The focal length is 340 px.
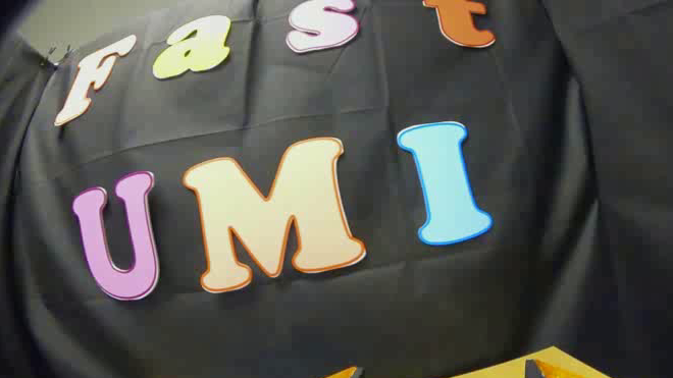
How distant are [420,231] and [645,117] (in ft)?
1.94

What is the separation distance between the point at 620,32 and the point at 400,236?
77.4 cm

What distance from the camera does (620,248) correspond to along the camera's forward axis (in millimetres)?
536

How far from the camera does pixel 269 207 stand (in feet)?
2.23

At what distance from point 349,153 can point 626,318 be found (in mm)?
809

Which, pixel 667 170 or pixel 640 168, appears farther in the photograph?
pixel 640 168

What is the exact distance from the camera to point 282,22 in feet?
2.28

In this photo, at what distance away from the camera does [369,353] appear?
0.66 meters

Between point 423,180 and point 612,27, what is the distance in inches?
25.59

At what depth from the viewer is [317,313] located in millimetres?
674

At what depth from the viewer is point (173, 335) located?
2.080ft

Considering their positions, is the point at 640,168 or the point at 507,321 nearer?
the point at 640,168

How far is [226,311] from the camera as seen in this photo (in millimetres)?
660

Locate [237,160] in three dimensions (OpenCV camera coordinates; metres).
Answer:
(-0.216, -0.072, 0.679)

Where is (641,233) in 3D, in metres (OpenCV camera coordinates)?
(0.653, 0.093, 0.474)

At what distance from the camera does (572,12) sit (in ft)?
1.99

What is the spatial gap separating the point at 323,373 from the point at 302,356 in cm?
7.0

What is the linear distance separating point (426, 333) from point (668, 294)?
0.58 meters

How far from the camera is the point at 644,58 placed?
41.2cm

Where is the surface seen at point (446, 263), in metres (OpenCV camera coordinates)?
(0.245, 0.192, 0.693)
